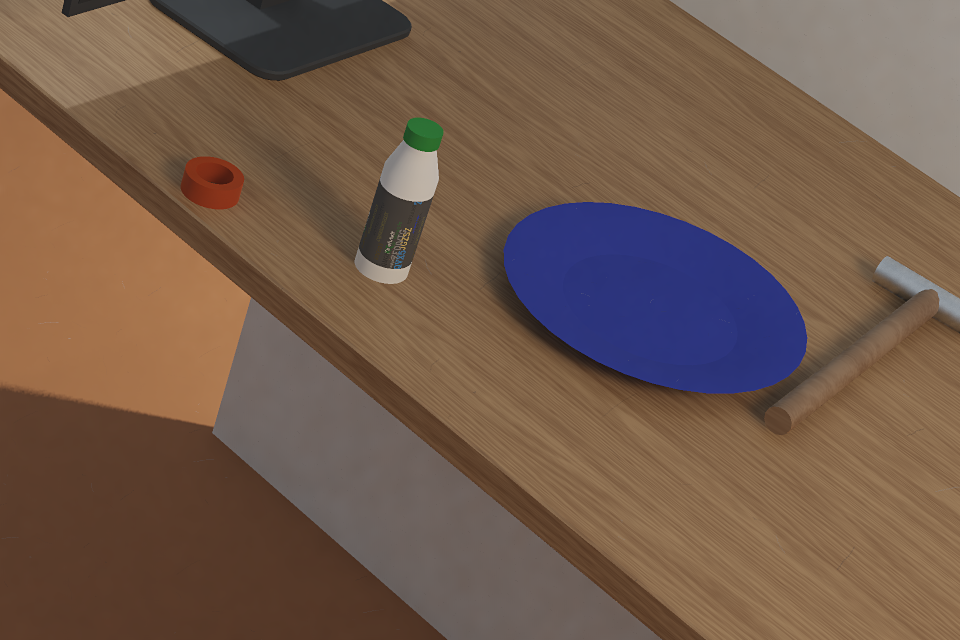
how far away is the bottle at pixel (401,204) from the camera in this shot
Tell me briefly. Roughly 2.07 m.
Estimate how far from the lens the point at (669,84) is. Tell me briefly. Estimated at 2.55 m.
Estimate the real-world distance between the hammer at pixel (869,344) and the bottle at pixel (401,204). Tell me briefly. About 0.43 m.
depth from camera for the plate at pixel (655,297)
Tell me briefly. That's 2.21 m.
